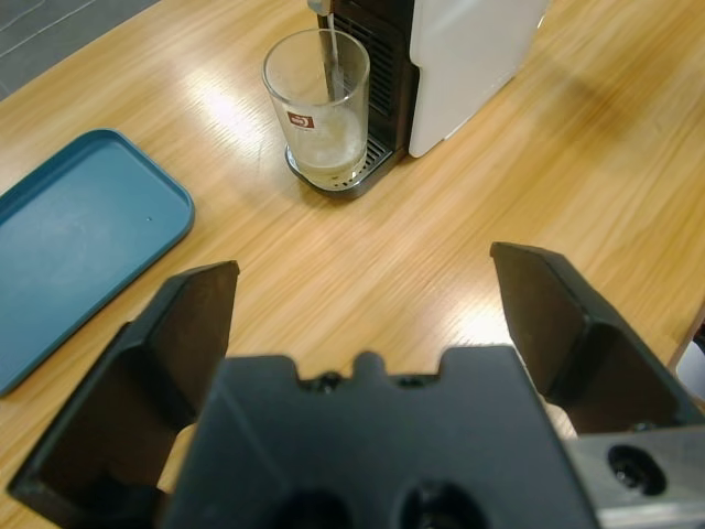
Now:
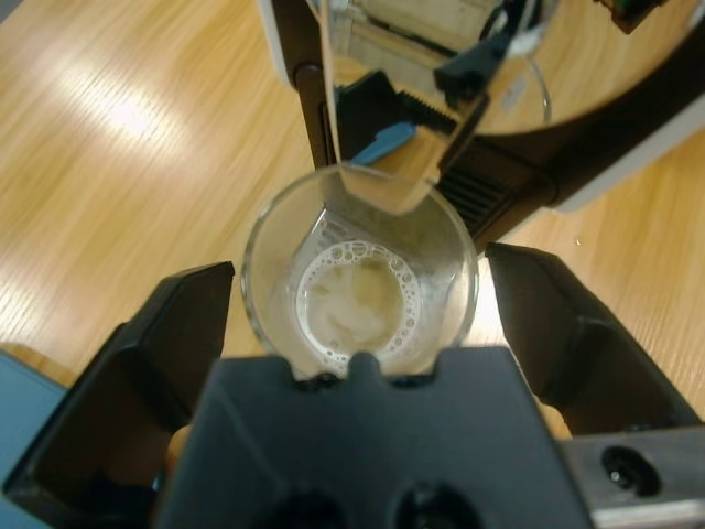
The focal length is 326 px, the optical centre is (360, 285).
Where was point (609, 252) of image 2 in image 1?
[513, 178]
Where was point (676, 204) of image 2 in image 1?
[576, 161]
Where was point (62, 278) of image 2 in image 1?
[172, 120]
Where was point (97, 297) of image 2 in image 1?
[188, 133]
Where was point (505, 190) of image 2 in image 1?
[390, 49]
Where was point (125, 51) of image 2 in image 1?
[246, 17]
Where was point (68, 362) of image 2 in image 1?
[160, 160]
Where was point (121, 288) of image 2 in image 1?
[203, 131]
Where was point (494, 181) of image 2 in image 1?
[384, 43]
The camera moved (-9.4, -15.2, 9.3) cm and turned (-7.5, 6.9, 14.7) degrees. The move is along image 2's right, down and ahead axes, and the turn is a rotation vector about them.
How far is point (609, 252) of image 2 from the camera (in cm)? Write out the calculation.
In image 1: (513, 178)
Lens distortion: small
Without the rotation = (513, 178) rotated by (7.5, -6.9, -14.7) degrees = (438, 103)
Disparity in x = 438 - 609 = -171 px
Pixels from centre = 438 - 360 = 78 px
Depth = (focal length · move right - pixels from centre · move ahead) / disparity = (326 · (-9.4) - 78 · 9.3) / (-171) = (-3064.4 - 725.4) / (-171) = -3789.8 / (-171) = 22.2 cm
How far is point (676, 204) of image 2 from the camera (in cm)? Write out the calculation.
In image 1: (576, 161)
Lens distortion: too large to triangulate
Estimated depth ≈ 23.0 cm
